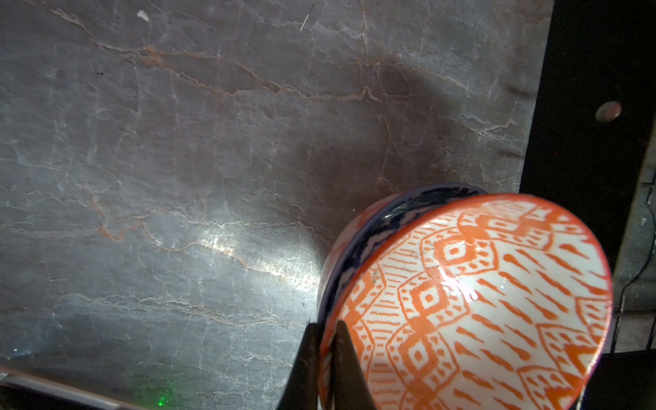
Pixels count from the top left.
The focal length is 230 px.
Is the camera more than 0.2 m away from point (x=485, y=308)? No.
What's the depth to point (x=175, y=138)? Maybe 0.14 m.
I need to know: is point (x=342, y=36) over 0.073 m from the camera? Yes.
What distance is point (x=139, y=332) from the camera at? It's 0.15 m away.
